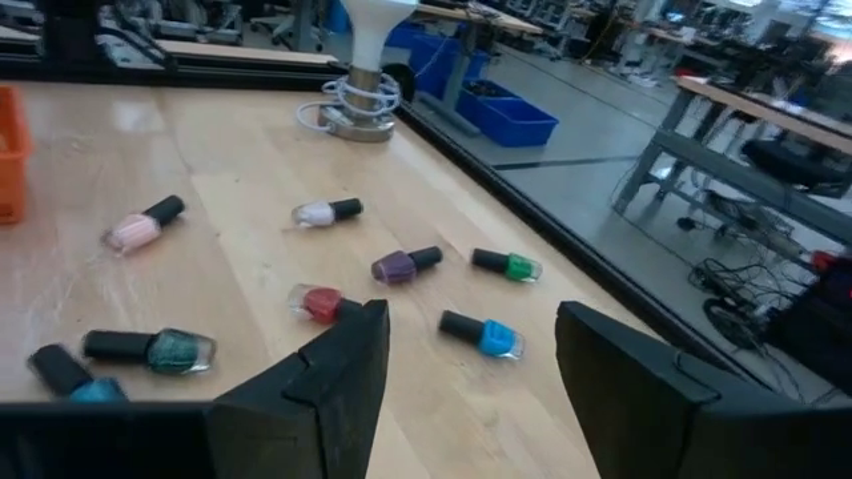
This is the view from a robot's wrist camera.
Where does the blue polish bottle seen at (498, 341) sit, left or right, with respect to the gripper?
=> right
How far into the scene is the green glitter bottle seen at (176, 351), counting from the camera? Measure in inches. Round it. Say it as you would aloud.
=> nine inches
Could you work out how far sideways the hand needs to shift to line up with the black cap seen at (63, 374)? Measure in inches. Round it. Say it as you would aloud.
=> left seven inches
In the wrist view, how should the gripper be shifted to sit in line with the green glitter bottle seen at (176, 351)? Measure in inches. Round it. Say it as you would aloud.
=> left six inches, then down three inches
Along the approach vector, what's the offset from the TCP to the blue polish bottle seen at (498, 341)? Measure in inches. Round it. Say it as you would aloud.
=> six inches
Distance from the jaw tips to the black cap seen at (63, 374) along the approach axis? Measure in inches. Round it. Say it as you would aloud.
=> three inches
